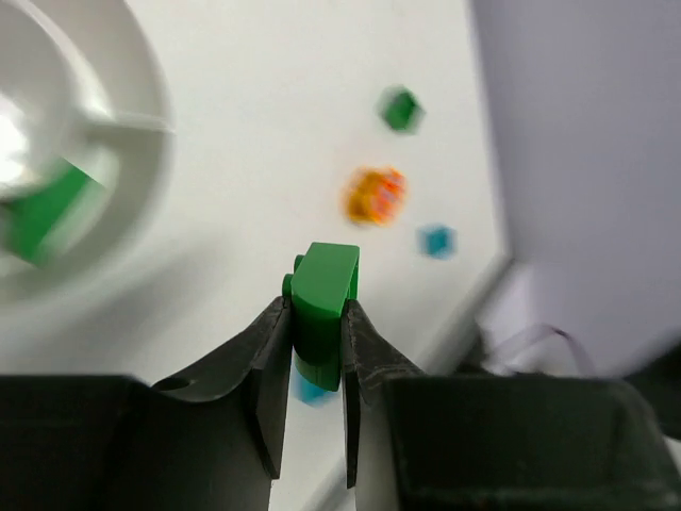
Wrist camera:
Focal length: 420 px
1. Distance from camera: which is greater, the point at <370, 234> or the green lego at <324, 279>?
The point at <370, 234>
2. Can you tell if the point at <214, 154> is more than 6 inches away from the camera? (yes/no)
Yes
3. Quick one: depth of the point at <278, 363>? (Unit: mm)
87 millimeters
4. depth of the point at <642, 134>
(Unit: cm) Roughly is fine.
56 centimeters
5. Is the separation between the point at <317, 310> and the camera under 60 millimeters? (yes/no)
No
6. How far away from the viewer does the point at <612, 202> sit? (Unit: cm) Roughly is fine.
63 centimeters
